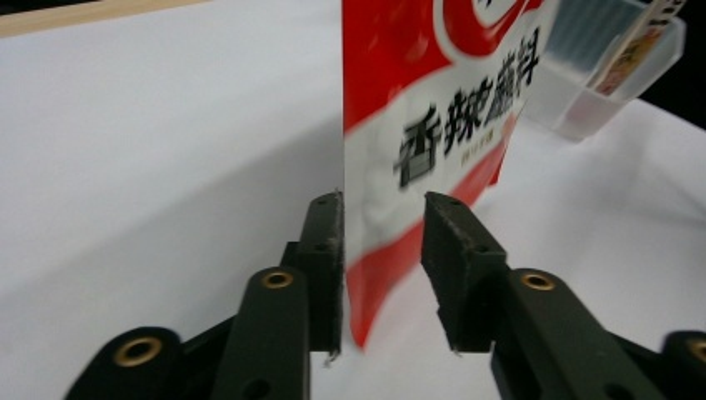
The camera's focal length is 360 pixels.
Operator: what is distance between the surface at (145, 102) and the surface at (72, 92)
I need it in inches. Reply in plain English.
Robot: Straight-line distance, the surface at (145, 102) to the surface at (72, 92): 1.9 inches.
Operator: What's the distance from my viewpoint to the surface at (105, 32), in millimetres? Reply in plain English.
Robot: The estimated depth of the surface at (105, 32) from the camera is 305 millimetres.
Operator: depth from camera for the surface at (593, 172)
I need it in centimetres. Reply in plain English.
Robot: In camera coordinates, the surface at (593, 172) has a depth of 31.2 centimetres.
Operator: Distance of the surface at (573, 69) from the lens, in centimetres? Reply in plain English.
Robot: The estimated depth of the surface at (573, 69) from the camera is 41.6 centimetres.
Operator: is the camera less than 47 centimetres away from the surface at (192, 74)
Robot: yes
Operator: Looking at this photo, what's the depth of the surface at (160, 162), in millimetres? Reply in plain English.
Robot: The distance from the camera to the surface at (160, 162) is 223 millimetres.
